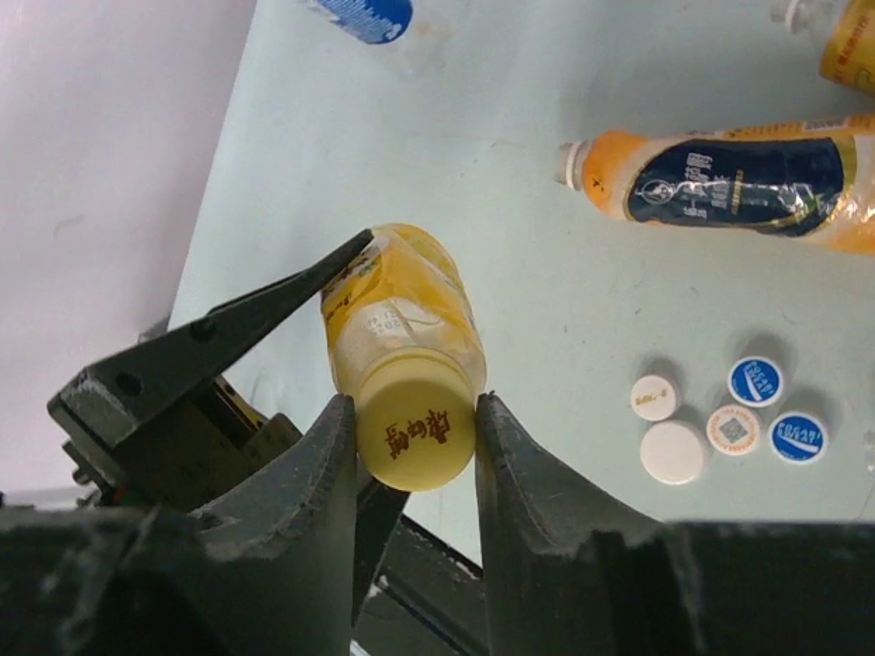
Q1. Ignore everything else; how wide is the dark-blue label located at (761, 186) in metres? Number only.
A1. 0.046

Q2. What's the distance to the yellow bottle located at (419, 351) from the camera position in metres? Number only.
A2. 0.141

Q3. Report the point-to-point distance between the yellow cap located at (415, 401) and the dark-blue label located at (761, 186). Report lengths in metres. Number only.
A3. 0.269

